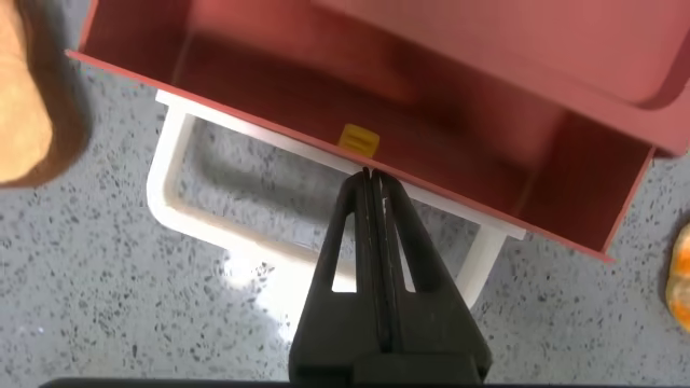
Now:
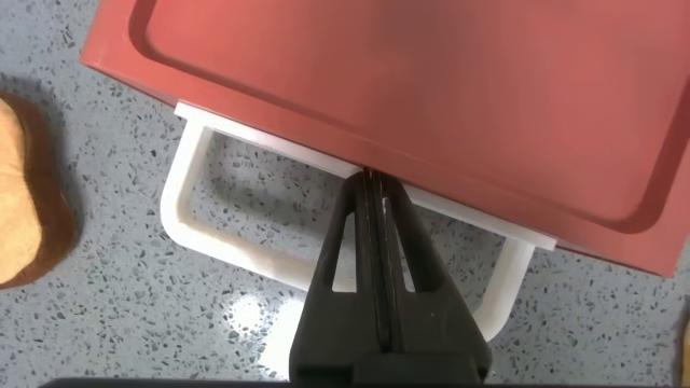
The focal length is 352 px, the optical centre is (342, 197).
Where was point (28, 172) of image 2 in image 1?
[31, 64]
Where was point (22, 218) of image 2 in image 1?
[30, 111]
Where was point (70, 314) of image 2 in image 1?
[84, 218]
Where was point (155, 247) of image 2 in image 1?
hidden
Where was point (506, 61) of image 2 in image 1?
out of view
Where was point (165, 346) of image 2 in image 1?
[180, 250]
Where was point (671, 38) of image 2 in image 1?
out of view
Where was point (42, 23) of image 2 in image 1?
out of view
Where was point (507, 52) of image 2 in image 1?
out of view
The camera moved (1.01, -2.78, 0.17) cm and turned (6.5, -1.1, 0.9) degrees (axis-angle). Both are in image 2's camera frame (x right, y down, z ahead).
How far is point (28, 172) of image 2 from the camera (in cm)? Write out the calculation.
Match in image 1: (31, 64)
Lens distortion: small
Corrected for the turn = (31, 64) rotated by (-6.5, 1.1, -0.9) degrees = (51, 114)
Shift in y = 114 − 172 = -58 px
Pixels from centre = 114 − 197 = -83 px
Depth = (focal length × move down − pixels from centre × move ahead) / shift = (352 × (-2.78) − (-83) × 0.17) / (-58) = (-978.56 − (-14.11)) / (-58) = -964.45 / (-58) = 16.6 cm
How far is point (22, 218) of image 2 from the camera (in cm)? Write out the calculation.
Match in image 1: (30, 111)
Lens distortion: small
Corrected for the turn = (30, 111) rotated by (-6.5, 1.1, -0.9) degrees = (47, 158)
Shift in y = 158 − 218 = -60 px
Pixels from centre = 158 − 197 = -39 px
Depth = (focal length × move down − pixels from centre × move ahead) / shift = (352 × (-2.78) − (-39) × 0.17) / (-60) = (-978.56 − (-6.63)) / (-60) = -971.93 / (-60) = 16.2 cm
